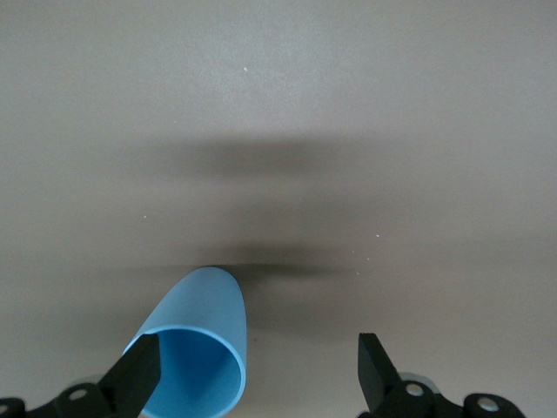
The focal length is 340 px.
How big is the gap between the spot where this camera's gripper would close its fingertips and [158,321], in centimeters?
8.9

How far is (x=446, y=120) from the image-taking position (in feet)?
0.878

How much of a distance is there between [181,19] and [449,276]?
1.025ft

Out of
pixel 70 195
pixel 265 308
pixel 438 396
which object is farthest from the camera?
pixel 265 308

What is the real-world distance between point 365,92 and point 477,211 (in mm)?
145

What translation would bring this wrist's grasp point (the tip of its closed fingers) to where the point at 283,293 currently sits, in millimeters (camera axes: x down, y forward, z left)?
(14, 153, -12)

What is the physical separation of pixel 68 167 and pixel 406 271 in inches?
12.01

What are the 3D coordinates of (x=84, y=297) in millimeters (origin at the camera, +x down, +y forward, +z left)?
(79, 312, 183)

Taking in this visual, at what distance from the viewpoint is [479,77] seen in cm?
25.7

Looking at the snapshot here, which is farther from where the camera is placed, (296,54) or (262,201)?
(262,201)

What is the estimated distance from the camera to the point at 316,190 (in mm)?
284

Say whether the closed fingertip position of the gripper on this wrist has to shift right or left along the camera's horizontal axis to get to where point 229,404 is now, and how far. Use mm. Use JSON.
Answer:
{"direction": "left", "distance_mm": 26}

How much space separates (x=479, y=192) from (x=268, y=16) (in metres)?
0.222

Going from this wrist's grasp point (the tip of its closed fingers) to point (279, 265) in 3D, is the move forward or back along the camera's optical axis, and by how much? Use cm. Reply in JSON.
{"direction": "forward", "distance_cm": 14.3}

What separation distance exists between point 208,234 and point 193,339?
9.0 centimetres

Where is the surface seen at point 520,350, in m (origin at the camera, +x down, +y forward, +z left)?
(0.143, 0.347, -0.248)

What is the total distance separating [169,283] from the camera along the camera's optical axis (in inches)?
12.18

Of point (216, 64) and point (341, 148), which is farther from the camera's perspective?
point (341, 148)

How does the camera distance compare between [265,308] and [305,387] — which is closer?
[265,308]

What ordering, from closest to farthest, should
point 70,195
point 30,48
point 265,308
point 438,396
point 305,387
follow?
point 438,396
point 30,48
point 70,195
point 265,308
point 305,387

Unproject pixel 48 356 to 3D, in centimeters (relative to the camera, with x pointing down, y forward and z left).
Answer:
(14.3, 33.2, 23.1)

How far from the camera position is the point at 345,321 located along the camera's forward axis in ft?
1.080

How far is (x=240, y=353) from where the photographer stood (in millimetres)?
220

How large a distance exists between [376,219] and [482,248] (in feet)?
0.347

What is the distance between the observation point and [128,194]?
0.280 m

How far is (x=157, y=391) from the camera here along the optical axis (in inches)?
9.48

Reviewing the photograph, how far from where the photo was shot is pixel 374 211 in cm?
29.2
